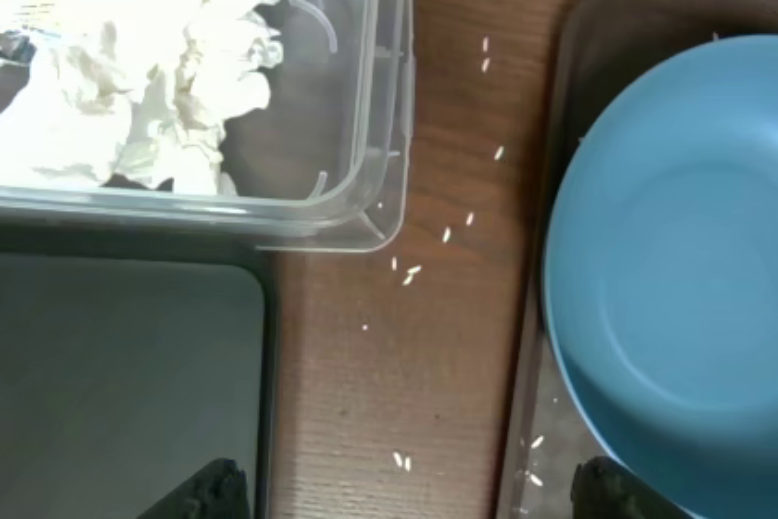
(1) What's the spacing between the jaw tips and the black tray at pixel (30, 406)?
a: 944 mm
b: 217 mm
c: 453 mm
Solution: b
(2) Please report the left/right offset of the dark-blue dish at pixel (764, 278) from the gripper.
a: right by 172 mm
b: left by 172 mm
Solution: a
(3) How far does the arm still need to advance before the fingertips are even with the dark-blue dish?
a: 109 mm
b: 188 mm
Solution: b
